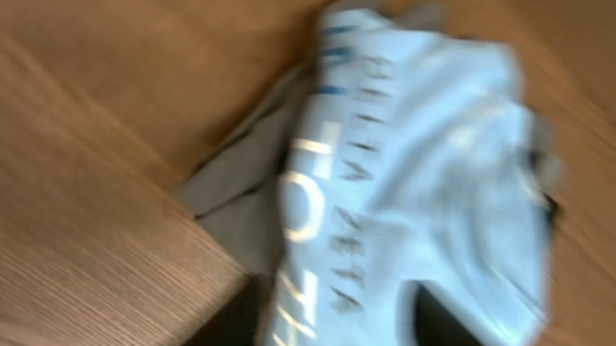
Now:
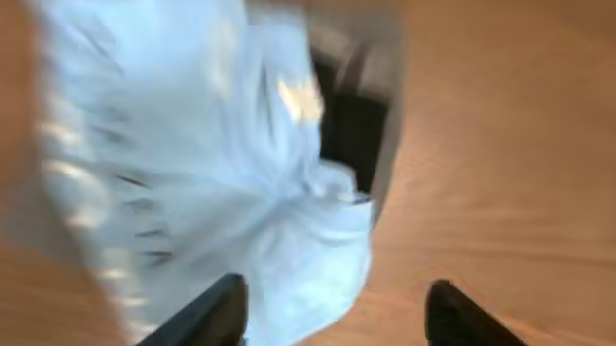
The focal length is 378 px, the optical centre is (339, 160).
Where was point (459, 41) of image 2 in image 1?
[590, 169]
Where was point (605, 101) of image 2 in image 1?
out of view
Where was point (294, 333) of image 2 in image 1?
out of view
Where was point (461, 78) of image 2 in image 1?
[581, 202]
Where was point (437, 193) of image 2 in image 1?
hidden
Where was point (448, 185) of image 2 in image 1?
hidden
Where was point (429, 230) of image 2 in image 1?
hidden
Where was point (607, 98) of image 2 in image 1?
out of view
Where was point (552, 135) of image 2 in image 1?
out of view
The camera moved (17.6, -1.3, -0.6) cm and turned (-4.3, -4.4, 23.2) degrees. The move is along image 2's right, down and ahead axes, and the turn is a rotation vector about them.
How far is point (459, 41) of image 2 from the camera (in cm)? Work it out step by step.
Match in image 1: (590, 169)
Lens distortion: small
Without the rotation = (590, 169) rotated by (4.3, 4.4, -23.2) degrees = (613, 29)
Shift in x = 613 − 459 = 154 px
Pixels from centre = 613 − 339 = 274 px
Depth = (focal length × move right − pixels from centre × move ahead) ÷ shift = (378 × 17.6 − 274 × (-0.6)) ÷ 154 = (6652.8 − (-164.4)) ÷ 154 = 6817.2 ÷ 154 = 44.3 cm
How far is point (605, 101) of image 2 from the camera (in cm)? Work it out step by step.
Match in image 1: out of view, so can't triangulate
Depth ≈ 47.2 cm
